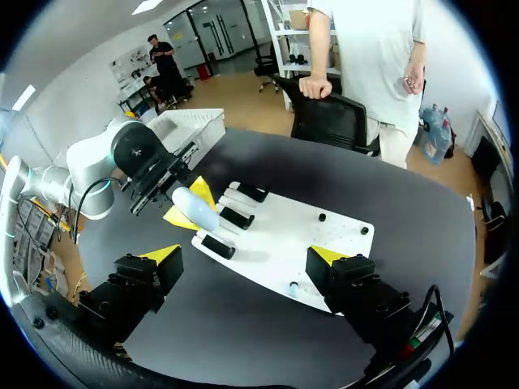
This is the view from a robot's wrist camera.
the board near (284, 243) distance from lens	26.4 cm
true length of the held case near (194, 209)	5.7 cm
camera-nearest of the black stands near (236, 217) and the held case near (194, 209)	the held case
